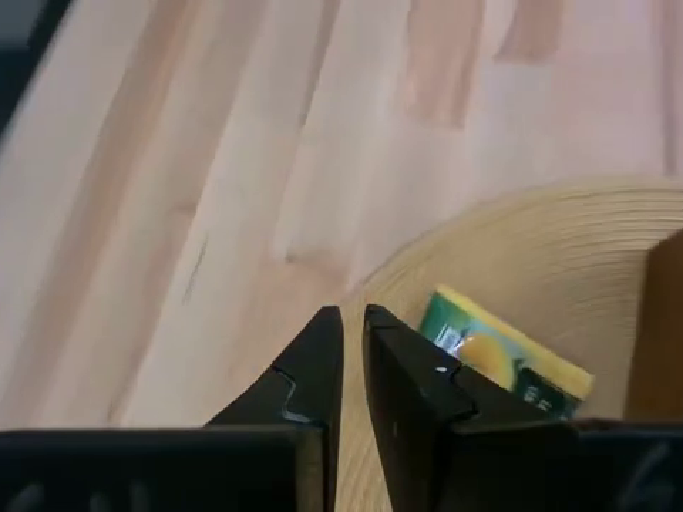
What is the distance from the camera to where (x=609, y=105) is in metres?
0.254

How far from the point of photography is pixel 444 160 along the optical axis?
0.826 feet

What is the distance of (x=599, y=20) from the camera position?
272 mm

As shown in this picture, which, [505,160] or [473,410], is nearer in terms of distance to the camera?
[473,410]

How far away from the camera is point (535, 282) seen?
0.743ft

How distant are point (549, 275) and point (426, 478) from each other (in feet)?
0.604

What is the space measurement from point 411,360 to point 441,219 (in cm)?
17.2

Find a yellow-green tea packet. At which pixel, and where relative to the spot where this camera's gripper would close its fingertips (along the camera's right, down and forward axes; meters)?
(505,364), offset (0.069, 0.031, 0.103)

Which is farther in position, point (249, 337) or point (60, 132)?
point (60, 132)

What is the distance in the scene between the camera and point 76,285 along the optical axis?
24.6 centimetres

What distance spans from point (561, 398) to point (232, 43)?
0.889ft

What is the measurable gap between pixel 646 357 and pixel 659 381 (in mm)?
17

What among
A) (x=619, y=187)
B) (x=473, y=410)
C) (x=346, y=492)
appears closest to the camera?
(x=473, y=410)

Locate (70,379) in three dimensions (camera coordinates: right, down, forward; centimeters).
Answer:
(-14.0, 6.4, 23.0)

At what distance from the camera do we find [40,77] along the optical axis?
0.295 m

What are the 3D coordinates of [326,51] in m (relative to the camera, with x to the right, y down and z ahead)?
(-0.009, -0.125, 0.282)

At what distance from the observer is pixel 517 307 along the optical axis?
223 mm

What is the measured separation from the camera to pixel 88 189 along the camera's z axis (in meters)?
0.264
